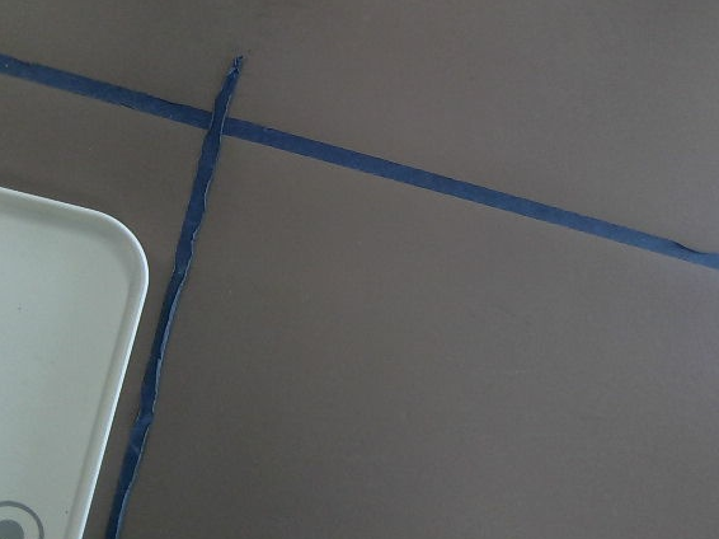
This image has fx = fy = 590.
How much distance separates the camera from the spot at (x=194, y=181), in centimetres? 32.3cm
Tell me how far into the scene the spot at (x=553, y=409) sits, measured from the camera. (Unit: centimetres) 35.7cm
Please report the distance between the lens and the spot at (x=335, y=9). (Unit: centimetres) 33.7cm
